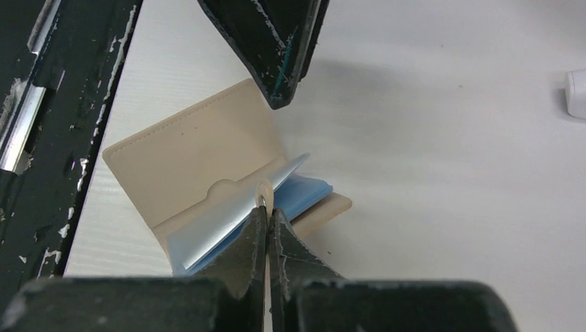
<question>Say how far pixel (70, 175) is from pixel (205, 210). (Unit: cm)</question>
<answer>10.4</answer>
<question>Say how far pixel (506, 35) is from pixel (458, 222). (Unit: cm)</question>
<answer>19.3</answer>
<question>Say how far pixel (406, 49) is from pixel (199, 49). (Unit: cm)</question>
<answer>18.0</answer>
